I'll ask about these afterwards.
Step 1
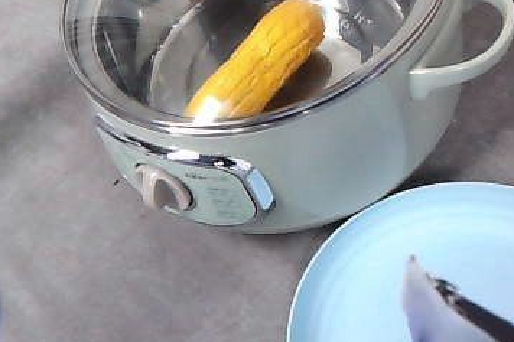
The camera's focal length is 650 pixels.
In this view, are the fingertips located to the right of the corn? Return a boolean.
False

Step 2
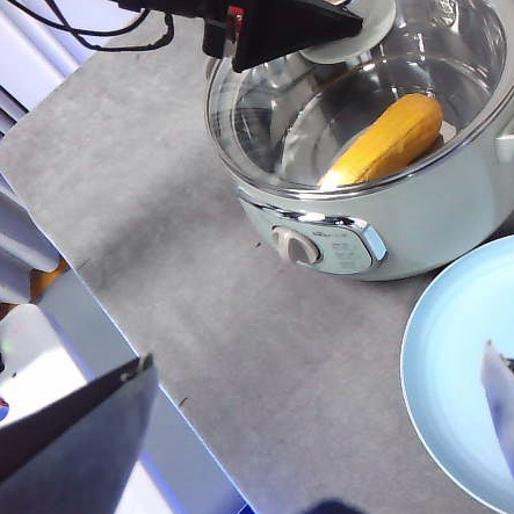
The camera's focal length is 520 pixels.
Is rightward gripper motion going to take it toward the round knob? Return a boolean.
False

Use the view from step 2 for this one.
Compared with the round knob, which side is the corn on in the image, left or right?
right

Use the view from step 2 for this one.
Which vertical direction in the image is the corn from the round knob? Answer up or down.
up

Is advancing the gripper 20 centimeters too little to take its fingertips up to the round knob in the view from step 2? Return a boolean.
True

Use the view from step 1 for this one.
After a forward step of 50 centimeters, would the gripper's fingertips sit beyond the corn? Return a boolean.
True

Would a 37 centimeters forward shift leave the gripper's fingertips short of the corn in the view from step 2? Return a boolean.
False

